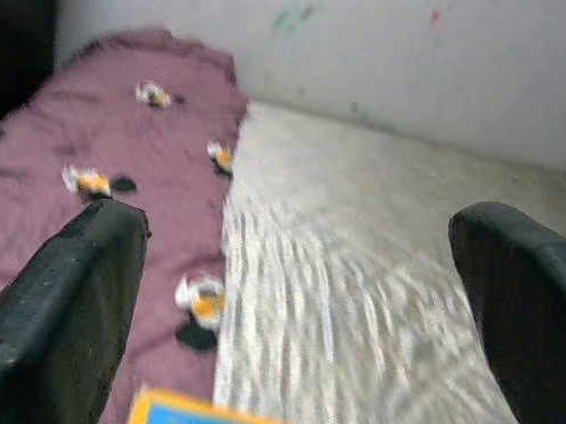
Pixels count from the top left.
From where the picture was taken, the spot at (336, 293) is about 767 millimeters away.
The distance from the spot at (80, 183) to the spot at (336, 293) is 475 millimeters.
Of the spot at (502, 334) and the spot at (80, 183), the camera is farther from the spot at (80, 183).
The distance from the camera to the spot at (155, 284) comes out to 639 millimeters.
